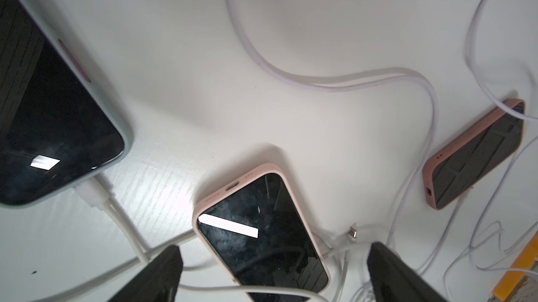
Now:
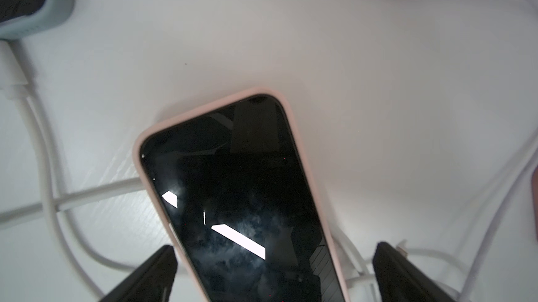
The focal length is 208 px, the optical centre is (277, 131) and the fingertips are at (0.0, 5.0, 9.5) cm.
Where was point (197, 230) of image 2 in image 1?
[235, 255]
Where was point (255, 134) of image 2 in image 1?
[267, 194]
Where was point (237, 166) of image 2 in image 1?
[257, 214]
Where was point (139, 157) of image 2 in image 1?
[196, 223]
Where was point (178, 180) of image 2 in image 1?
[221, 231]
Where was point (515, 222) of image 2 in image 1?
[414, 197]
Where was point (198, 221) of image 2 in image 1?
[235, 250]
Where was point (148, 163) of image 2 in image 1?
[202, 225]
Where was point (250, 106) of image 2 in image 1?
[262, 180]
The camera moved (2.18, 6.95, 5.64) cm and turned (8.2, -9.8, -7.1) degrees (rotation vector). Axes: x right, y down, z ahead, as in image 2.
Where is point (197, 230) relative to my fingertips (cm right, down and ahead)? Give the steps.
Same point in image 1: (235, 255)
Lens distortion: small, but non-square pixels can throw off triangulation
Estimated depth ≈ 10.9 cm
Right of the camera ≈ -4.2 cm
Down from the camera ≈ 4.9 cm
From the fingertips = (right, down, depth) − fingertips = (-4.2, 4.9, 10.9) − (0.0, 5.0, 9.5) = (-4.2, -0.1, 1.4) cm
If I closed now, would that point be between the fingertips? maybe
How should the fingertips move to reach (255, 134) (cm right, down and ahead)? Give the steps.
Same point in image 1: (267, 194)
Lens distortion: small
Corrected for the turn = (267, 194) rotated by (-8.2, 9.8, 7.1) degrees = (293, 229)
Disparity in y = 229 − 134 = 95 px
Pixels from centre = 229 − 131 = 98 px
Depth = (focal length × move down − pixels from centre × move ahead) ÷ disparity = (208 × 6.95 − 98 × 5.64) ÷ 95 = (1445.6 − 552.72) ÷ 95 = 892.88 ÷ 95 = 9.4 cm
Right of the camera = (x − centre x) × depth ÷ focal length = (255 − 277) × 9.4 ÷ 208 = -1.0 cm
Down from the camera = (y − centre y) × depth ÷ focal length = (134 − 131) × 9.4 ÷ 208 = 0.1 cm
From the fingertips = (right, down, depth) − fingertips = (-1.0, 0.1, 9.4) − (0.0, 5.0, 9.5) = (-1.0, -4.9, -0.1) cm
If I closed now, would that point be between the fingertips? no
